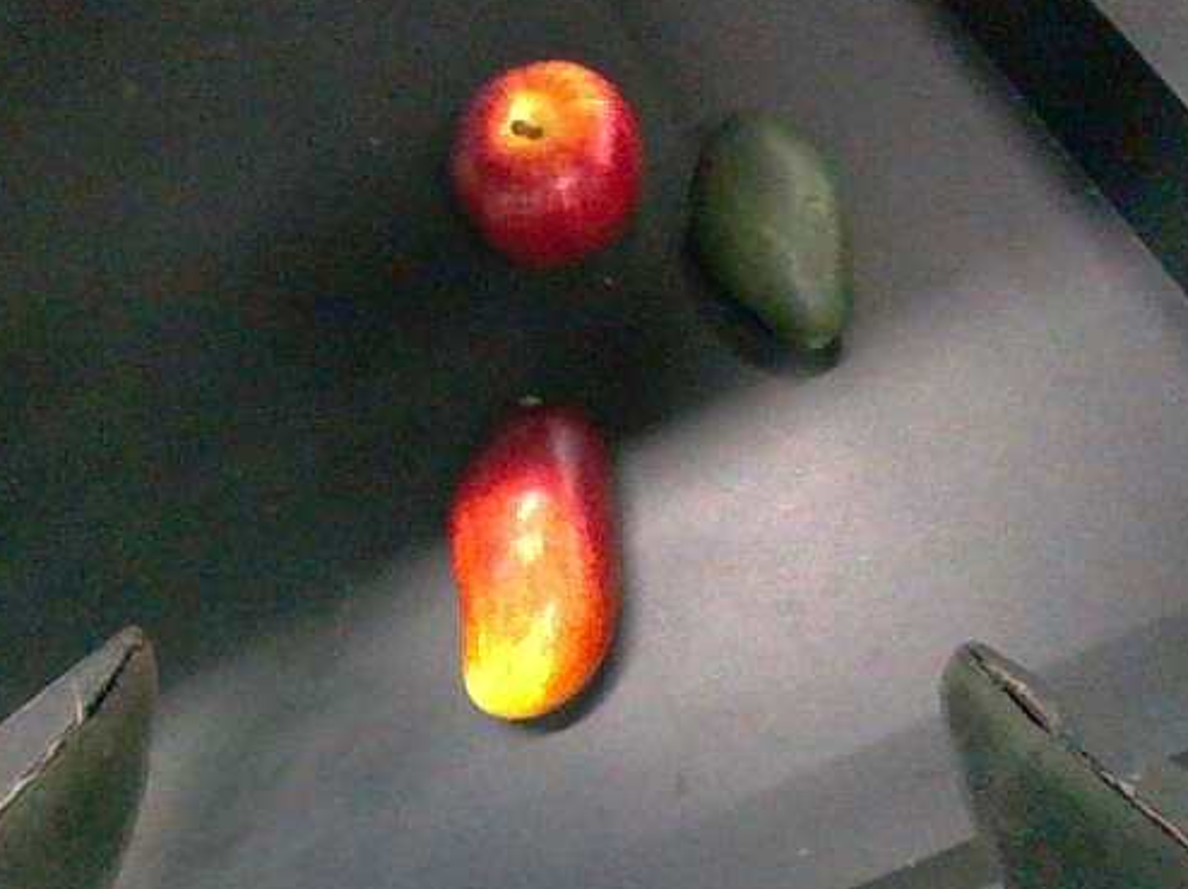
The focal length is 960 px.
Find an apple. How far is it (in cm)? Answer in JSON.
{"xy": [547, 159], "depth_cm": 37.3}
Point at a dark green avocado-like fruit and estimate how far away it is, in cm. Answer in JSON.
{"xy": [770, 227], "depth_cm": 36.2}
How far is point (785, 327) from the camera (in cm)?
37.2
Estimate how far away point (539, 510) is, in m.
0.35
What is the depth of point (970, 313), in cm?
37.6
